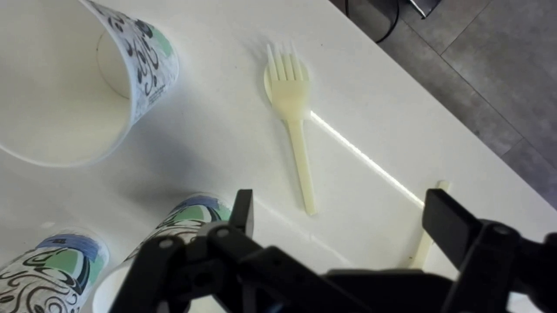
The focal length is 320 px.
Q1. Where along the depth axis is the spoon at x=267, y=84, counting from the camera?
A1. 10.2 inches.

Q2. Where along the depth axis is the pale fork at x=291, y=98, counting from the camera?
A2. 10.2 inches.

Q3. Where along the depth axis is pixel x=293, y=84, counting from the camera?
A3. 10.1 inches.

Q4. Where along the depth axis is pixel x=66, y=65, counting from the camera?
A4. 8.5 inches.

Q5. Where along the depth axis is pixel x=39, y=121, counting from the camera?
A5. 7.1 inches.

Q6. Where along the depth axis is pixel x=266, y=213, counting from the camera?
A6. 11.9 inches.

